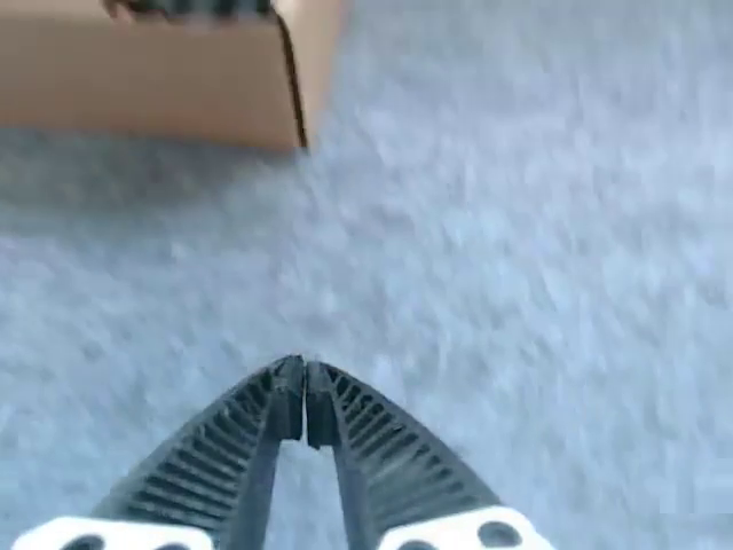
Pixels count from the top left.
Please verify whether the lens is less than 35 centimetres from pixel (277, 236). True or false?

True.

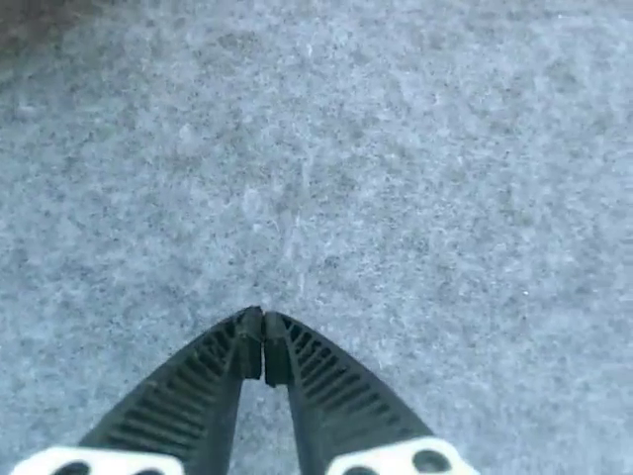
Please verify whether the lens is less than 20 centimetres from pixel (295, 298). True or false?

True.

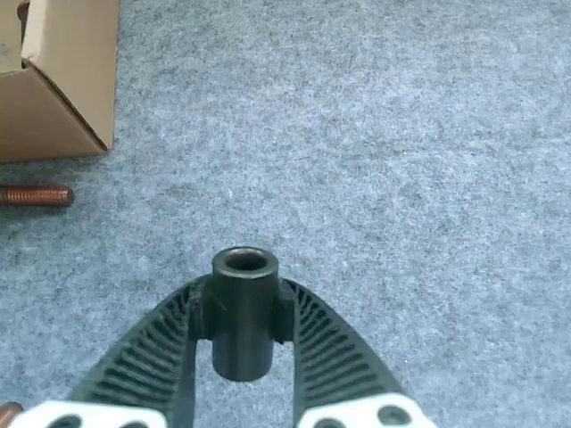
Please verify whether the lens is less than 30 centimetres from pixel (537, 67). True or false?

True.

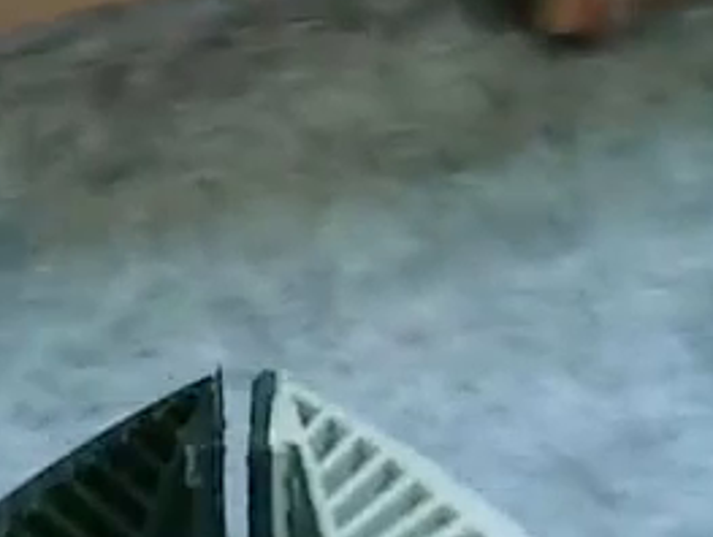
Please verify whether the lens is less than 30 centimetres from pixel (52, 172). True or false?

True.

